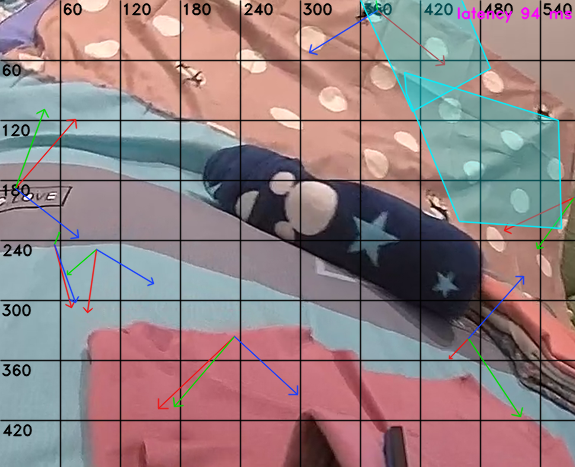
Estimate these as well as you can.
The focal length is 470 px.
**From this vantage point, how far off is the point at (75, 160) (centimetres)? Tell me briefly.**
Close to 50.4 centimeters.

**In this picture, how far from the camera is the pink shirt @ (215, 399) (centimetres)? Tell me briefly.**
Depth: 26.8 centimeters.

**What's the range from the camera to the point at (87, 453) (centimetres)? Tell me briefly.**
Around 21.1 centimeters.

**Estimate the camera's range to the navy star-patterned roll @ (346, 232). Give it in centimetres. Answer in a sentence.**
It's 50.7 centimeters away.

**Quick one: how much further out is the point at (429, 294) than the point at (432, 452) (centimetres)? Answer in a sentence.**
I'd say 16.4 centimeters.

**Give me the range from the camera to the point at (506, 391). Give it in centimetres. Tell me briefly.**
Maybe 45.4 centimeters.

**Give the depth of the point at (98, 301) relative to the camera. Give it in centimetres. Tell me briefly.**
31.0 centimeters or so.

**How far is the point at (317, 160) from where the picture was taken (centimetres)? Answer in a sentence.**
It's roughly 81.4 centimeters from the lens.

